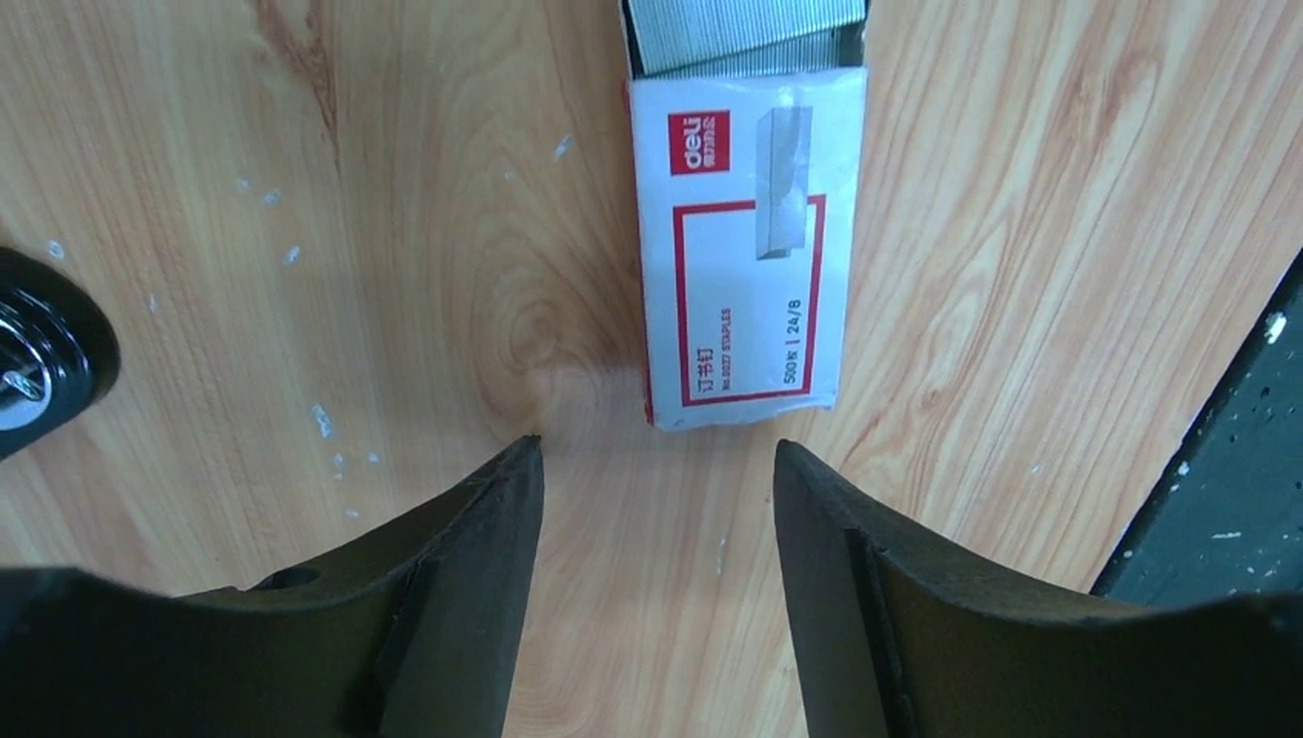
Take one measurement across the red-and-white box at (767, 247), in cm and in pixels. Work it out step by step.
Actual span: about 3.8 cm
Edge pixels: (643, 254), (852, 243)
Span in the image = sqrt((852 - 643)^2 + (254 - 243)^2) = 209 px
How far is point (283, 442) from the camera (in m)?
0.145
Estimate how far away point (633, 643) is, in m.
0.193
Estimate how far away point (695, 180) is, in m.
0.112
